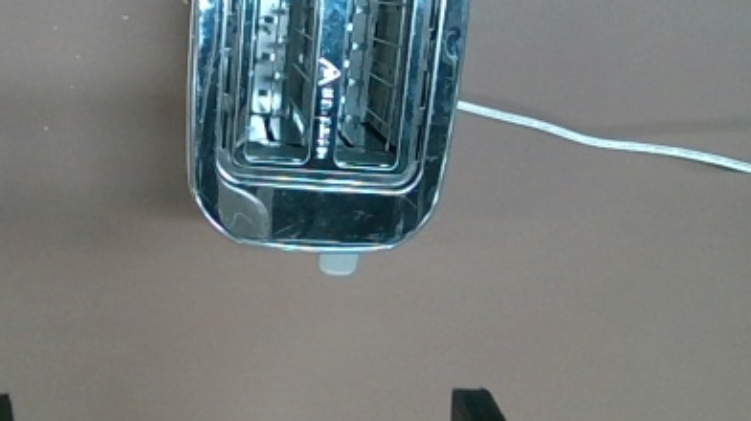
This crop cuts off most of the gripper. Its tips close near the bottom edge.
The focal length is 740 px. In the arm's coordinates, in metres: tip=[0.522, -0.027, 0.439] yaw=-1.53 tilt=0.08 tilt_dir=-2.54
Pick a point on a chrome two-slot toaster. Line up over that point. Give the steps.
Chrome two-slot toaster: pixel (334, 83)
Where the gripper would land: (239, 156)
Gap right in the picture ≈ 0.055 m
Gap up in the picture ≈ 0.041 m
Picture right, in the arm's axes = (cos(yaw), sin(yaw)) = (cos(-1.53), sin(-1.53)) = (0.041, -0.999)
Picture up, in the arm's axes = (-sin(yaw), cos(yaw)) = (0.999, 0.041)
Move = gap right * picture right + gap up * picture up = 0.055 * (0.041, -0.999) + 0.041 * (0.999, 0.041) = (0.043, -0.053) m
Target = tip + move = (0.522, -0.027) + (0.043, -0.053) = (0.565, -0.080) m
Distance to move = sqrt(0.043^2 + (-0.053)^2) = 0.068 m
Lined up to begin with (within 0.02 m)? 0.068 >= 0.02, so no
